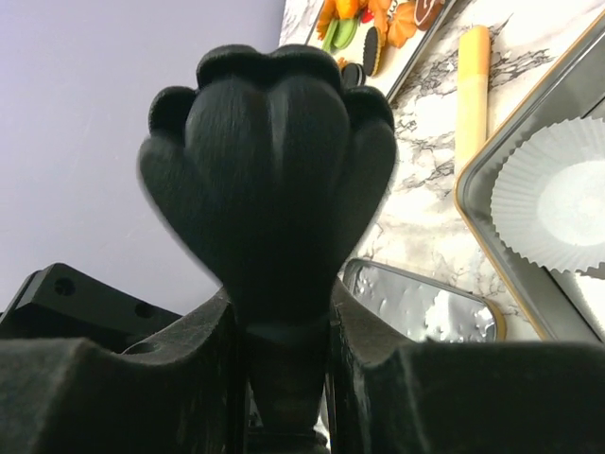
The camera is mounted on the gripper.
Operator: does the gripper need to shift left to line up with the pale wooden stick @ (471, 85)
Answer yes or no.
Robot: No.
Operator: Tell me whether the jaws would still fall short of the shiny silver lid @ (425, 303) once pushed 0.031 m along their axis. Answer yes or no.
Robot: Yes.
Operator: Which direction, left or right, aligns the end effector with the shiny silver lid @ (425, 303)?
Robot: That's right.
